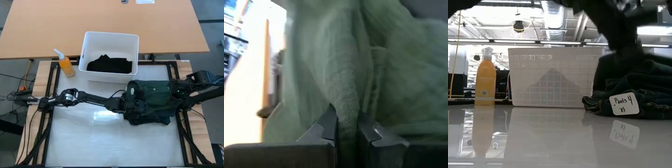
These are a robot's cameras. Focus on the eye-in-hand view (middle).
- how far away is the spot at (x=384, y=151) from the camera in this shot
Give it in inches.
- 1.8 inches
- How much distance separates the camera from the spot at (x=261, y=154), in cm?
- 3.5 centimetres
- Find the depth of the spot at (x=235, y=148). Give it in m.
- 0.034 metres
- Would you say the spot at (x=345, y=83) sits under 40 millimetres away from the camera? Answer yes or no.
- no
